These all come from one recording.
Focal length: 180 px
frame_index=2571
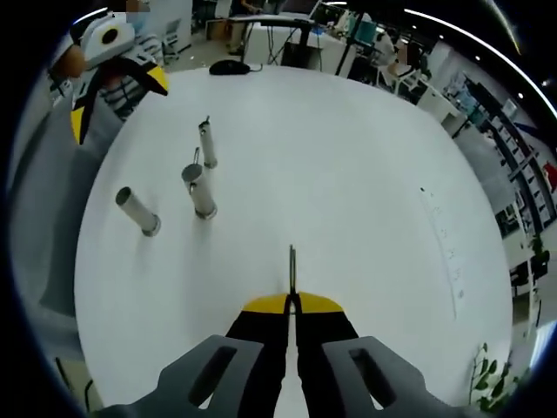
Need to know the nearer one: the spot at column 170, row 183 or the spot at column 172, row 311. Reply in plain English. Of the two, the spot at column 170, row 183 and the spot at column 172, row 311, the one nearest the camera is the spot at column 172, row 311.
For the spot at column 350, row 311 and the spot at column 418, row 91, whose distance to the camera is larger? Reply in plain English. From the camera's viewpoint, the farther of the spot at column 350, row 311 and the spot at column 418, row 91 is the spot at column 418, row 91.
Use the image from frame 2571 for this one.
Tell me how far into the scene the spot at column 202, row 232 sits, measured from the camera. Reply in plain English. The spot at column 202, row 232 appears at a camera distance of 17.7 centimetres.
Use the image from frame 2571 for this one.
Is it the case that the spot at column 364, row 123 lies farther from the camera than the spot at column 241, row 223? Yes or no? yes
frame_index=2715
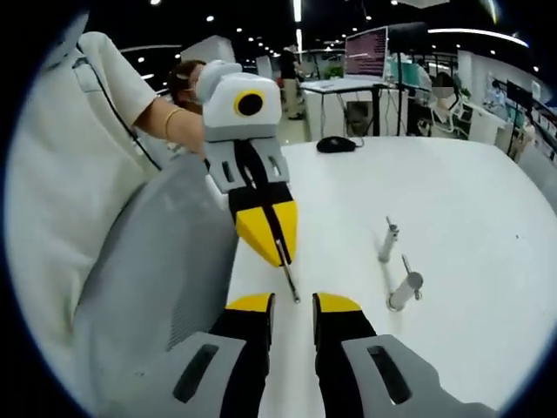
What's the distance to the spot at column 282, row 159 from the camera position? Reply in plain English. From where the picture was taken, the spot at column 282, row 159 is about 17.5 centimetres away.
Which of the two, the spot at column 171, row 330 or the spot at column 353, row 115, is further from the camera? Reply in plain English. From the camera's viewpoint, the farther of the spot at column 171, row 330 and the spot at column 353, row 115 is the spot at column 353, row 115.
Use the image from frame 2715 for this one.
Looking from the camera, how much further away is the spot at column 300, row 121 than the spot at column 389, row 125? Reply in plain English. The distance from the camera to the spot at column 300, row 121 exceeds that to the spot at column 389, row 125 by 160.9 centimetres.
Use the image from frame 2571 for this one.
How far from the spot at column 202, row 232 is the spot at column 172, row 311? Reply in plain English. Measured point to point, the spot at column 172, row 311 and the spot at column 202, row 232 are 8.9 centimetres apart.
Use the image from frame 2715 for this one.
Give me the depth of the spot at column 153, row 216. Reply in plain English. The distance between the camera and the spot at column 153, row 216 comes out to 20.9 centimetres.
